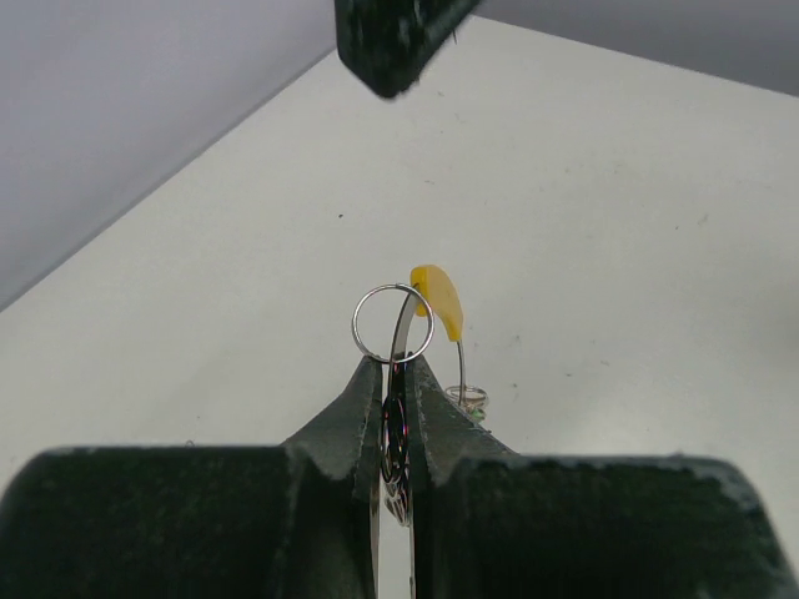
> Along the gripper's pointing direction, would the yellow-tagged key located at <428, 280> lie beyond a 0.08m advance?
nope
